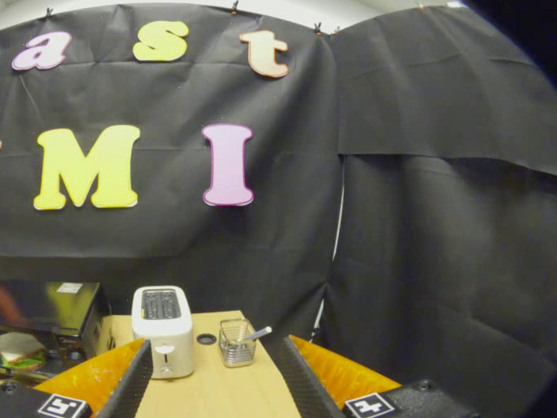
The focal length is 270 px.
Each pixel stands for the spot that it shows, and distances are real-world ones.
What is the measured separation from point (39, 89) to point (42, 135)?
214mm

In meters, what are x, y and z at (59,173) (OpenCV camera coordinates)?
(-0.667, -0.159, 0.605)

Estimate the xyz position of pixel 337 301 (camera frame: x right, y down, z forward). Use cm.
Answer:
(25.4, 39.9, 96.7)

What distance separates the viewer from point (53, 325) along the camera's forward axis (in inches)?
10.58

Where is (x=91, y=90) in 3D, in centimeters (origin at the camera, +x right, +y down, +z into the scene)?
(-57.1, -48.8, 62.6)

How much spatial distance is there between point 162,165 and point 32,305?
0.59 metres

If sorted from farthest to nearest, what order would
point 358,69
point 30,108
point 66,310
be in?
point 358,69 → point 30,108 → point 66,310

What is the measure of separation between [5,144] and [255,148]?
0.85 m

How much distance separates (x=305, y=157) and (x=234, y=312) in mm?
674

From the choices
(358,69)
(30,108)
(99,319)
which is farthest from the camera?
(358,69)

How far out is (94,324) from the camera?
1.182ft

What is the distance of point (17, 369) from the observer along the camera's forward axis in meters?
0.21

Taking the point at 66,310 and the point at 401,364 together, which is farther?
the point at 401,364

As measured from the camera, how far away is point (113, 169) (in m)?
0.69

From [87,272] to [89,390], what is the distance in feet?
2.67

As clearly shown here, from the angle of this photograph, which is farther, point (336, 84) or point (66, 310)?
point (336, 84)

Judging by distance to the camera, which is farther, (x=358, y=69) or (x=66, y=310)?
(x=358, y=69)

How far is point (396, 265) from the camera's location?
0.73m

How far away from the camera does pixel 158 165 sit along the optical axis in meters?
0.75

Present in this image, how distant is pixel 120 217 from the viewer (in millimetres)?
700

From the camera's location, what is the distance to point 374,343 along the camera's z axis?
2.431 feet

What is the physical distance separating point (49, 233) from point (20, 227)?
0.11 metres

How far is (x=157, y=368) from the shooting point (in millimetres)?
395
